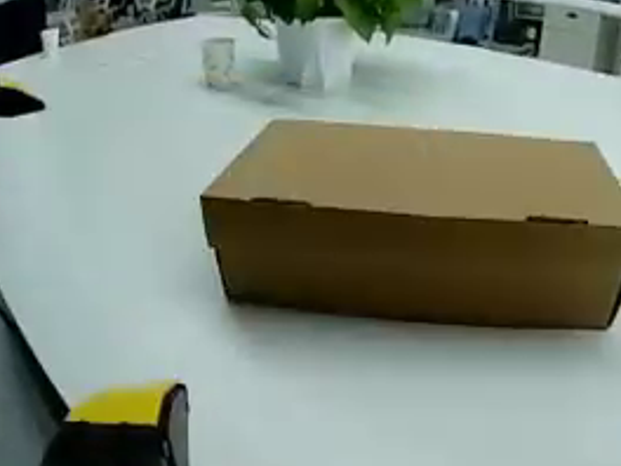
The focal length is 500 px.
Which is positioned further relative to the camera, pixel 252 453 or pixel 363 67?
pixel 363 67

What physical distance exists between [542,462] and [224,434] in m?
0.179

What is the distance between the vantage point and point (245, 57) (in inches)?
44.08

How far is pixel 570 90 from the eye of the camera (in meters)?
0.837

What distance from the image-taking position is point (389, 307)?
1.131 feet

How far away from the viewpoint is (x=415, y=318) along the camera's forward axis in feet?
1.133

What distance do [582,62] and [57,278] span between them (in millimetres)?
3361

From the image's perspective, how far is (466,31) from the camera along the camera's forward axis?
3875 mm

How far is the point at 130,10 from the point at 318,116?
612.6cm

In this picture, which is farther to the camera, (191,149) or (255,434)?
(191,149)

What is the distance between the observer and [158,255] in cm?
43.9

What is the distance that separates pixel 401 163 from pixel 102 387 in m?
0.270

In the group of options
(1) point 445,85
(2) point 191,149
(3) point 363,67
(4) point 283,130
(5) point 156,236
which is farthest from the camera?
(3) point 363,67

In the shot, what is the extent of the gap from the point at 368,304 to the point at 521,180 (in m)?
0.141

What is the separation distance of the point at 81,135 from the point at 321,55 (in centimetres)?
43.5

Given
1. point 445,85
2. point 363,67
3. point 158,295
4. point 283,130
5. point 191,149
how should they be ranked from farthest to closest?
point 363,67
point 445,85
point 191,149
point 283,130
point 158,295

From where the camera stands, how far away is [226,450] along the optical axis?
0.266 metres

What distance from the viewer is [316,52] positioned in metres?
0.830

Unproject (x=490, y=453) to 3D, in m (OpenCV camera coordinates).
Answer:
(0.090, 0.126, 0.245)

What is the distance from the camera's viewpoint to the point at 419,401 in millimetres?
285

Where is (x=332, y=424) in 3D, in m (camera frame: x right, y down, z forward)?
(0.007, 0.112, 0.277)

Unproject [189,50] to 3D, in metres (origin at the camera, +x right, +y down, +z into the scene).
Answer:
(-0.349, -0.465, 1.252)
